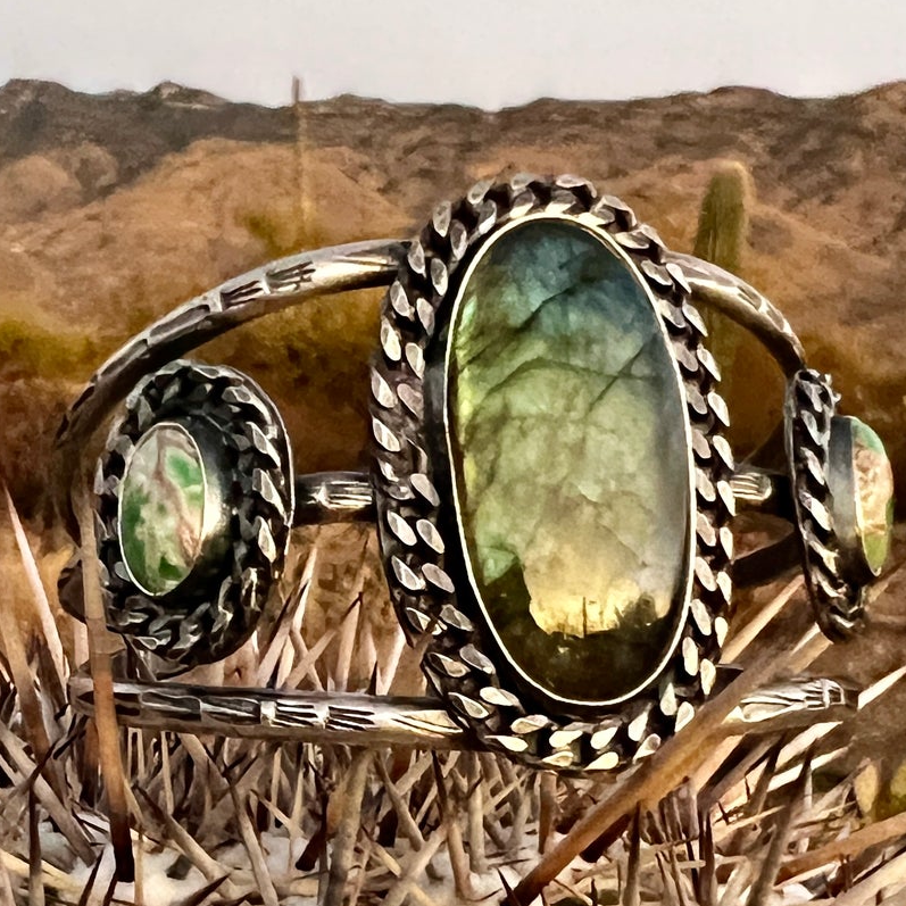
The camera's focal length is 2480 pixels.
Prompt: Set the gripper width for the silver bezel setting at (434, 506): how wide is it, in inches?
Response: 1.0 in

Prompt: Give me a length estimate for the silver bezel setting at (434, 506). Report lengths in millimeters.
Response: 42 mm

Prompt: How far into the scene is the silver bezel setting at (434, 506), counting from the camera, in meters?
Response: 0.175 m

